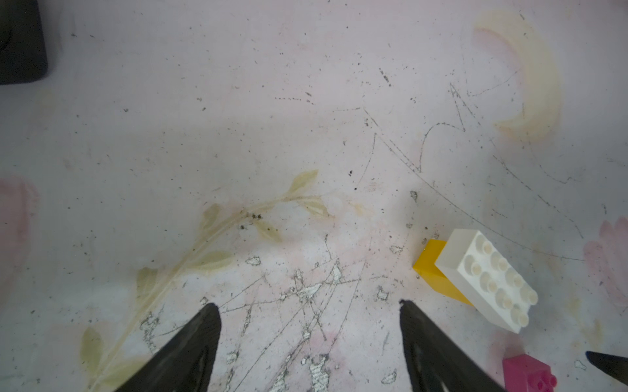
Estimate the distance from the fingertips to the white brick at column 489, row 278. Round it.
around 0.13 meters

